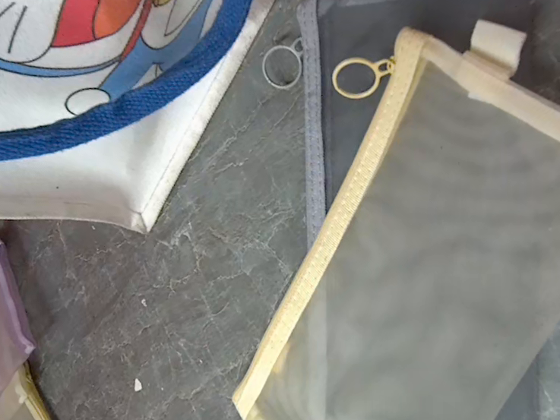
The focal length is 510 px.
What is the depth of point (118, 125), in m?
0.244
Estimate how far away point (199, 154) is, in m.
0.350
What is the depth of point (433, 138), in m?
0.256
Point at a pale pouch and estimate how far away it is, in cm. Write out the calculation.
Location: (490, 190)
Edges: (325, 218), (535, 355)
Apparent size = √((535 − 325)² + (355 − 218)²) = 251 px
True size ≈ 11.7 cm
Distance from the camera = focal length × true size ÷ apparent size = 510 × 11.7 ÷ 251 = 23.8 cm
